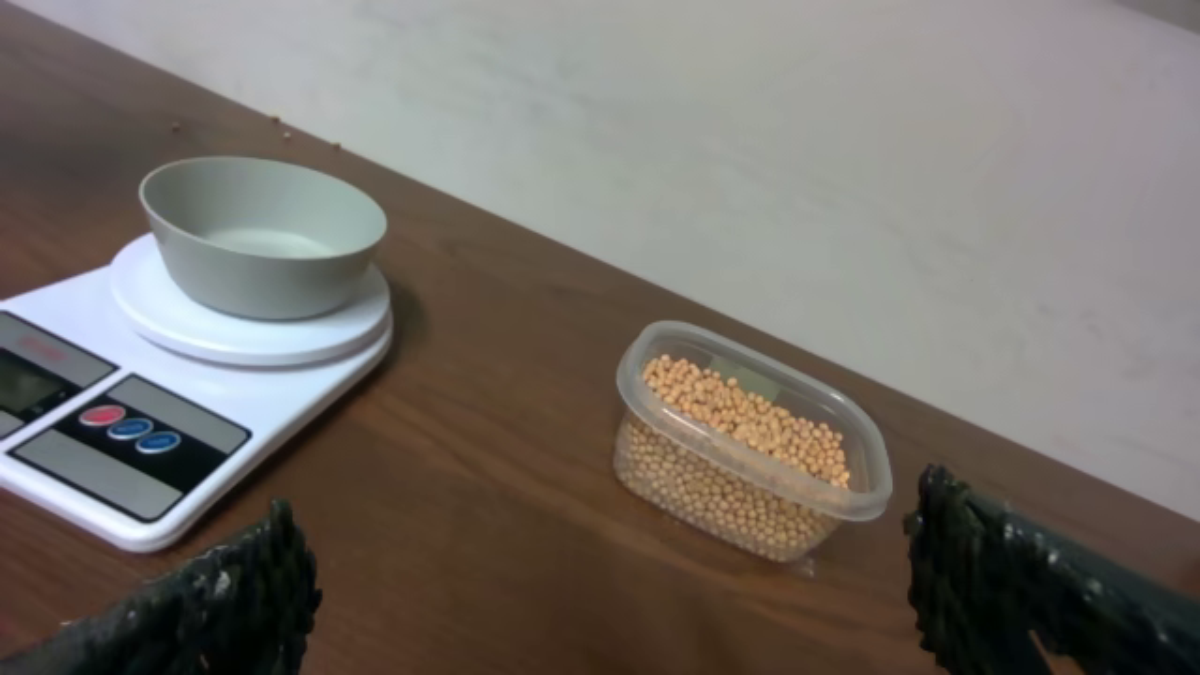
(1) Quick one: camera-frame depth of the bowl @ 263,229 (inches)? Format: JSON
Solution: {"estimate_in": 14.8}
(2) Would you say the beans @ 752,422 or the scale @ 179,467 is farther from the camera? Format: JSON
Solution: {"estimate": "beans"}
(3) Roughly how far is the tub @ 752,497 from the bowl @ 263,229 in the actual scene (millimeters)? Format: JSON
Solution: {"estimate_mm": 331}
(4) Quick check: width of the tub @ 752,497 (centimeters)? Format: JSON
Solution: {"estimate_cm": 14.5}
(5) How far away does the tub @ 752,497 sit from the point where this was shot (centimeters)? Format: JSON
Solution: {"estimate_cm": 32.4}
